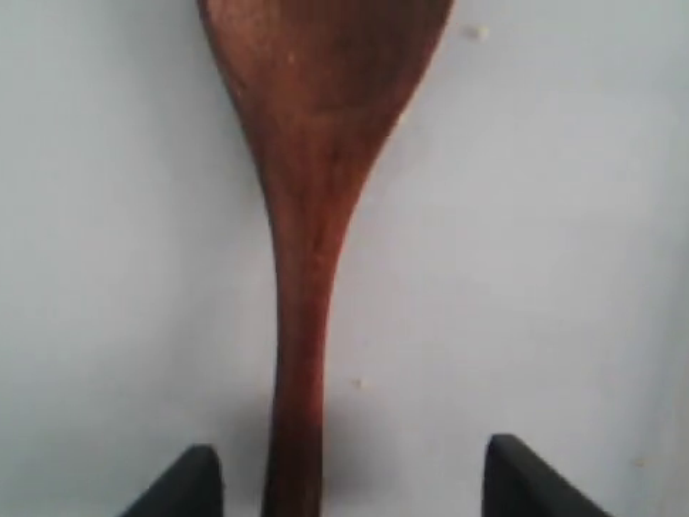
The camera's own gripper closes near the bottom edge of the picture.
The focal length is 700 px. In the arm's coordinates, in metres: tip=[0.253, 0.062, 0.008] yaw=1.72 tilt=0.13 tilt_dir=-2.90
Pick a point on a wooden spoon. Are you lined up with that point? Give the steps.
Wooden spoon: pixel (323, 74)
Spot straight below the gripper: (348, 456)
Gap right in the image ≈ -0.006 m
Gap up in the image ≈ 0.069 m
Image right, in the arm's axes = (cos(yaw), sin(yaw)) = (cos(1.72), sin(1.72)) = (-0.149, 0.989)
Image up, in the arm's axes = (-sin(yaw), cos(yaw)) = (-0.989, -0.149)
Move = gap right · image right + gap up · image up = -0.006 · (-0.149, 0.989) + 0.069 · (-0.989, -0.149) = (-0.067, -0.016) m
New position = tip + move = (0.253, 0.062) + (-0.067, -0.016) = (0.186, 0.046) m
Length of the move = √((-0.067)² + (-0.016)²) = 0.069 m
Lined up (within 0.02 m)? 0.069 ≥ 0.02, so no
